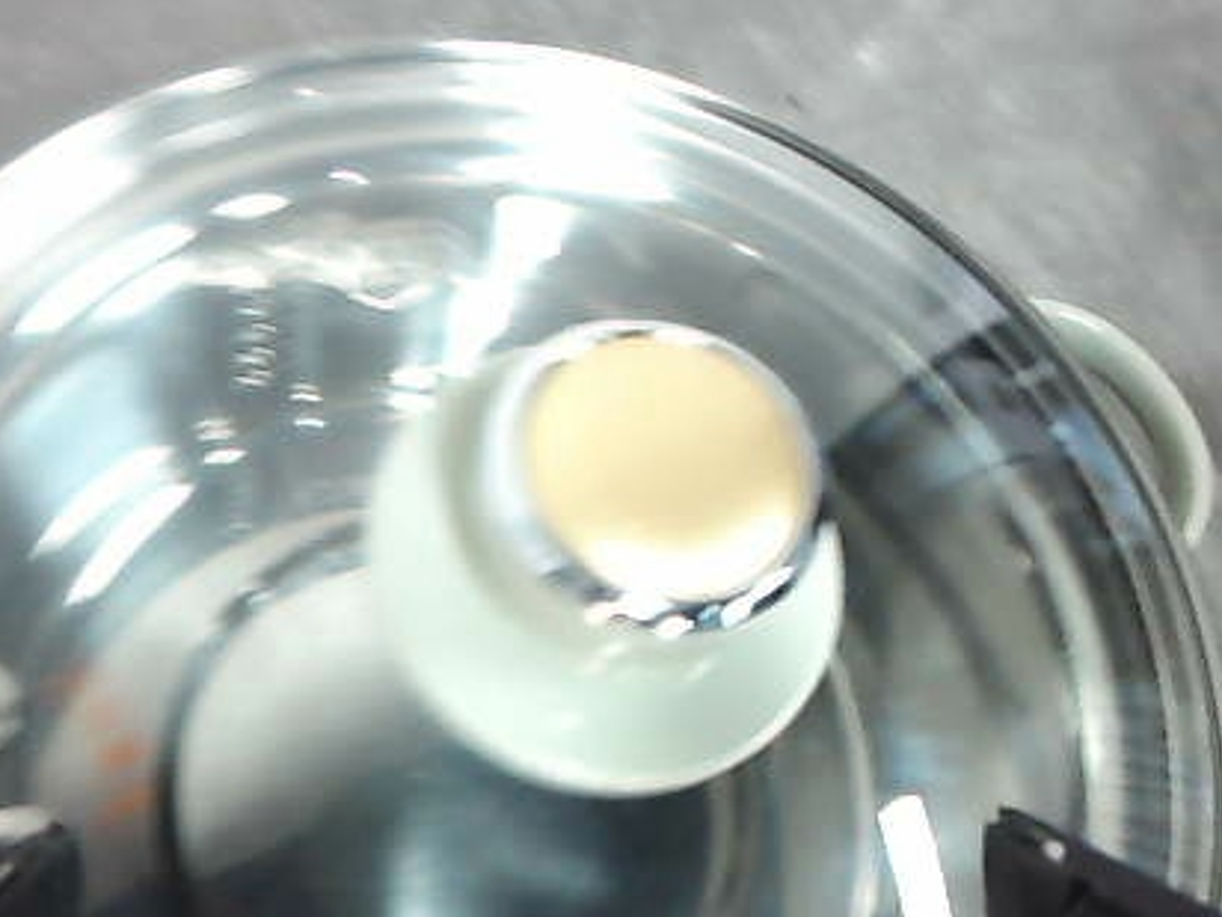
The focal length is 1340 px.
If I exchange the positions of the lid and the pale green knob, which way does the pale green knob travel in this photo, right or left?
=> left
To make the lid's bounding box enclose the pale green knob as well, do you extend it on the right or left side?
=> right
